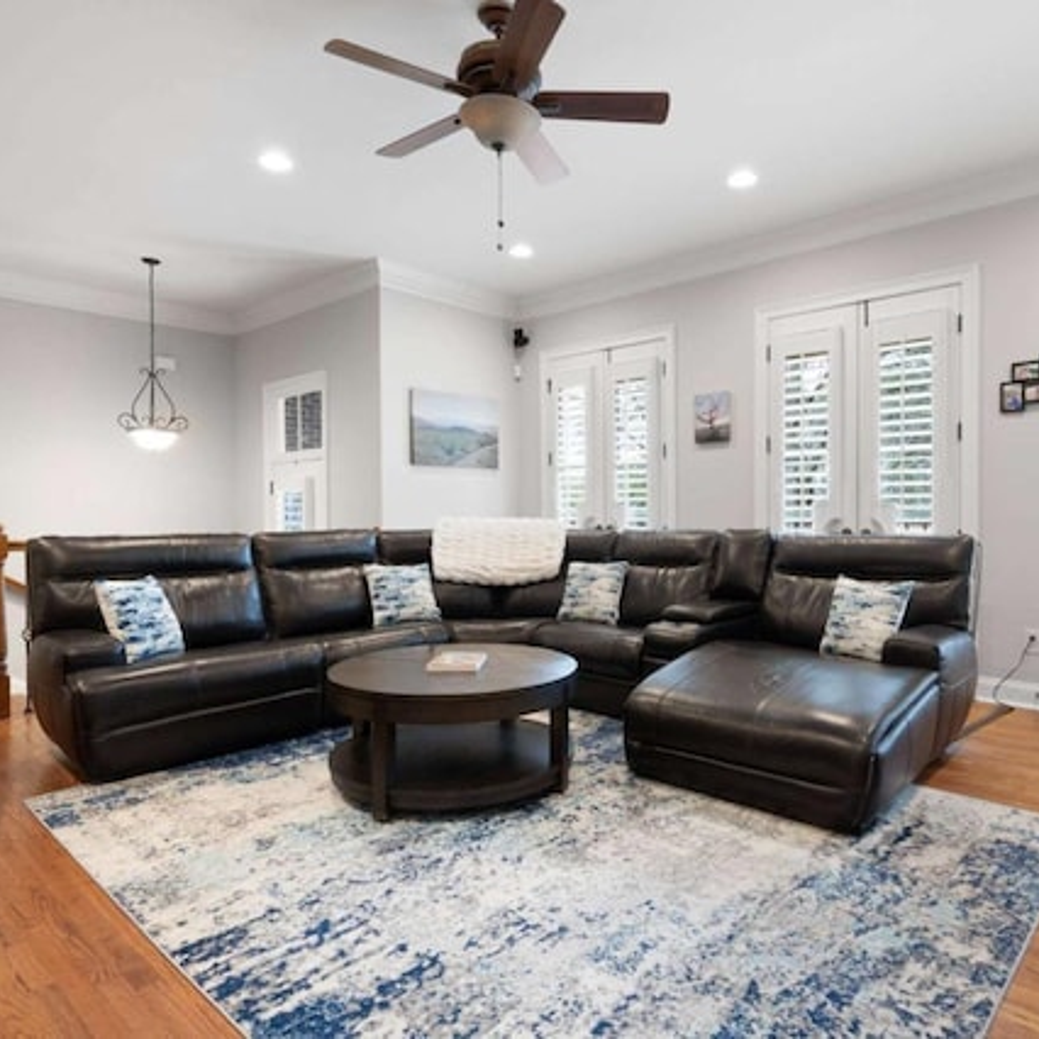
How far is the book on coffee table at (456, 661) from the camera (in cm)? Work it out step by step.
Edges: (427, 661), (486, 661)
Real span ≈ 23.4 cm
Span in pixels = 486 − 427 = 59 px
Focal length ≈ 720 px
Distance = focal length × real span / span in pixels = 720 × 23.4 / 59 = 285.6 cm
